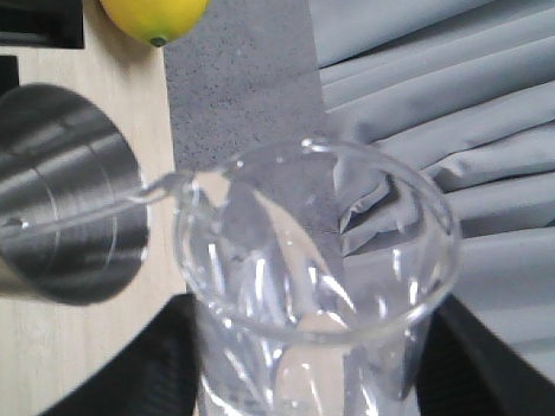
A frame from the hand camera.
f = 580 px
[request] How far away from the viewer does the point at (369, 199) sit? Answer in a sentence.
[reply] The point at (369, 199) is at a depth of 14.3 cm.
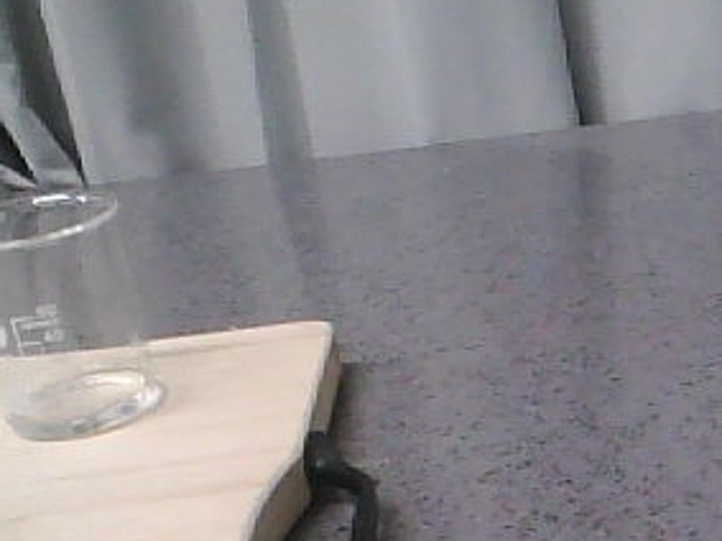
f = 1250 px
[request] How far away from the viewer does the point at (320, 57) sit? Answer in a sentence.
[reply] The point at (320, 57) is at a depth of 76.1 cm.
